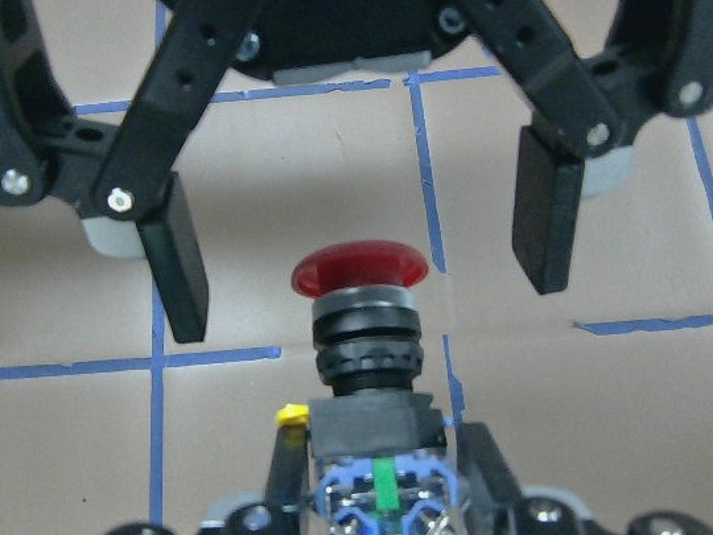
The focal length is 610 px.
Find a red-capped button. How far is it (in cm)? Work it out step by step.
Pixel: (358, 263)
Edges: (292, 274), (424, 259)
Span in pixels = √((424 − 292)² + (274 − 259)²) = 133 px
Actual span ≈ 3.6 cm
Distance from the camera = focal length × actual span / span in pixels = 610 × 3.6 / 133 = 16.5 cm
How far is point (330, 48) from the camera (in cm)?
12.0
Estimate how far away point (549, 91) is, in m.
0.122
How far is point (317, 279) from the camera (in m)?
0.165
